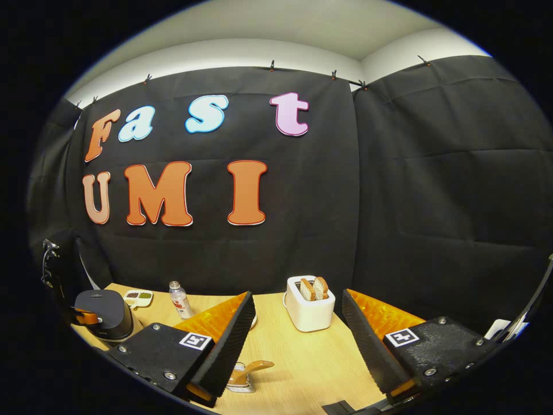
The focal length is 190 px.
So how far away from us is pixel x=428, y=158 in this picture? It's about 52.5 centimetres away.
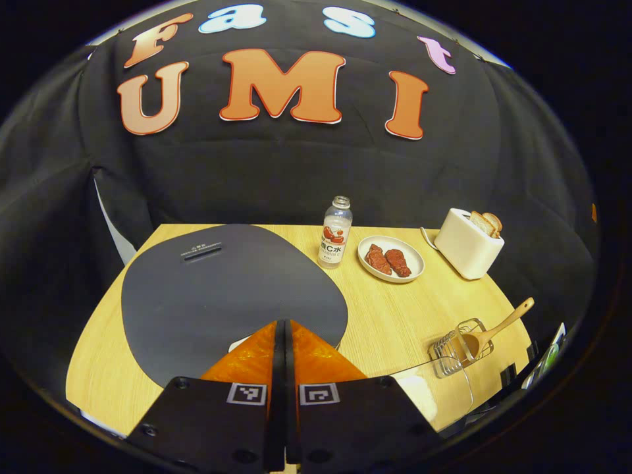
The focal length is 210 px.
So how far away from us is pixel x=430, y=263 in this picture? It's about 60.2 centimetres away.
